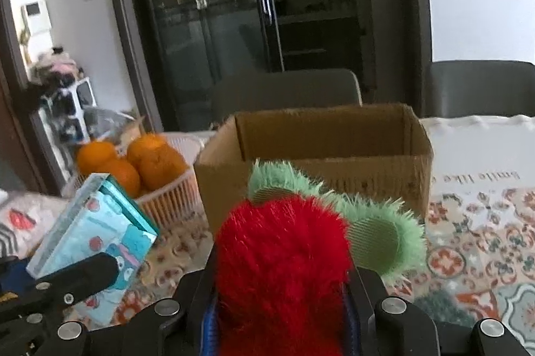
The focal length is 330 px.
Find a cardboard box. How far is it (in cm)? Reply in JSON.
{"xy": [337, 145], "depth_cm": 43.6}
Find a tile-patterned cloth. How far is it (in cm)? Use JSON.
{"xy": [521, 252], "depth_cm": 32.4}
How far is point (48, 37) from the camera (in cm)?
163.3
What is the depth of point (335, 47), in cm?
172.2
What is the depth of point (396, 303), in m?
0.080
